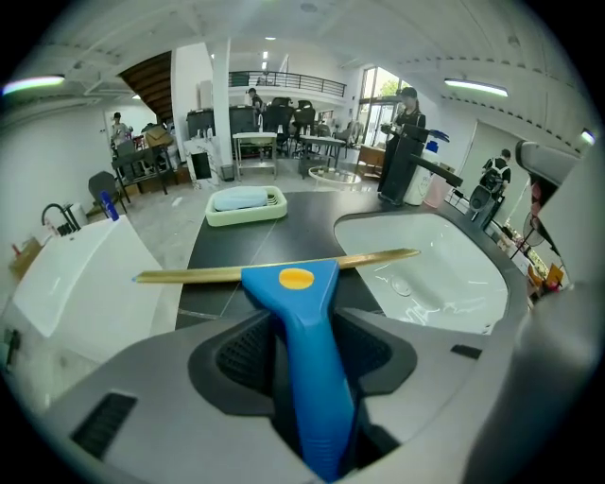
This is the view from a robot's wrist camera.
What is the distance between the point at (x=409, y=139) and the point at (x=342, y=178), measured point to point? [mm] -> 1565
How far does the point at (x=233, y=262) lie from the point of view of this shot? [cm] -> 16.1
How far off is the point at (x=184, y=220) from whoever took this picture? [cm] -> 151.2
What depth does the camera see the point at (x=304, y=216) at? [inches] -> 9.6
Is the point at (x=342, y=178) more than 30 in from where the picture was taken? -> Yes
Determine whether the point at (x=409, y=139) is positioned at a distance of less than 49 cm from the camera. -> Yes
